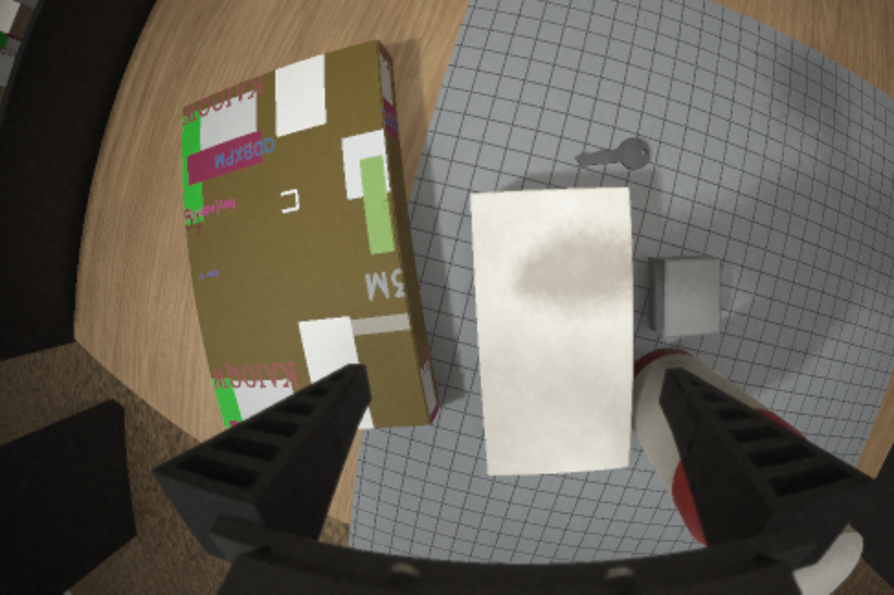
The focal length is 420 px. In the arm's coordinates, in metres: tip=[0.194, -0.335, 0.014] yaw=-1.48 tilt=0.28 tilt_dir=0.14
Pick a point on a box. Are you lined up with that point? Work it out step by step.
Box: at (555, 327)
Where the gripper would land: (518, 333)
Error right in the picture ≈ 0.017 m
Error up in the picture ≈ 0.003 m
Picture right, in the arm's axes = (cos(yaw), sin(yaw)) = (cos(-1.48), sin(-1.48)) = (0.091, -0.996)
Picture up, in the arm's axes = (-sin(yaw), cos(yaw)) = (0.996, 0.091)
Move = error right * picture right + error up * picture up = 0.017 * (0.091, -0.996) + 0.003 * (0.996, 0.091) = (0.005, -0.017) m
Target = tip + move = (0.194, -0.335) + (0.005, -0.017) = (0.199, -0.352) m
Distance to move = sqrt(0.005^2 + (-0.017)^2) = 0.018 m
Lined up (within 0.02 m)? 0.018 < 0.02, so yes
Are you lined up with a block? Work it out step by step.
Block: at (683, 296)
Where the gripper would land: (518, 333)
Error right in the picture ≈ 0.085 m
Error up in the picture ≈ 0.016 m
Picture right, in the arm's axes = (cos(yaw), sin(yaw)) = (cos(-1.48), sin(-1.48)) = (0.091, -0.996)
Picture up, in the arm's axes = (-sin(yaw), cos(yaw)) = (0.996, 0.091)
Move = error right * picture right + error up * picture up = 0.085 * (0.091, -0.996) + 0.016 * (0.996, 0.091) = (0.024, -0.083) m
Target = tip + move = (0.194, -0.335) + (0.024, -0.083) = (0.218, -0.418) m
Distance to move = sqrt(0.024^2 + (-0.083)^2) = 0.086 m
Lined up (within 0.02 m)? 0.086 >= 0.02, so no
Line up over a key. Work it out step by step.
Key: at (619, 155)
Where the gripper would land: (518, 333)
Error right in the picture ≈ 0.056 m
Error up in the picture ≈ 0.093 m
Picture right, in the arm's axes = (cos(yaw), sin(yaw)) = (cos(-1.48), sin(-1.48)) = (0.091, -0.996)
Picture up, in the arm's axes = (-sin(yaw), cos(yaw)) = (0.996, 0.091)
Move = error right * picture right + error up * picture up = 0.056 * (0.091, -0.996) + 0.093 * (0.996, 0.091) = (0.098, -0.047) m
Target = tip + move = (0.194, -0.335) + (0.098, -0.047) = (0.292, -0.382) m
Distance to move = sqrt(0.098^2 + (-0.047)^2) = 0.109 m
Lined up to begin with (within 0.02 m)? 0.109 >= 0.02, so no
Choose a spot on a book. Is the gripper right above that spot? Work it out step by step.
Book: at (305, 237)
Where the gripper would land: (518, 333)
Error right in the picture ≈ -0.117 m
Error up in the picture ≈ 0.045 m
Picture right, in the arm's axes = (cos(yaw), sin(yaw)) = (cos(-1.48), sin(-1.48)) = (0.091, -0.996)
Picture up, in the arm's axes = (-sin(yaw), cos(yaw)) = (0.996, 0.091)
Move = error right * picture right + error up * picture up = -0.117 * (0.091, -0.996) + 0.045 * (0.996, 0.091) = (0.034, 0.121) m
Target = tip + move = (0.194, -0.335) + (0.034, 0.121) = (0.228, -0.214) m
Distance to move = sqrt(0.034^2 + 0.121^2) = 0.126 m
Lined up (within 0.02 m)? 0.126 >= 0.02, so no
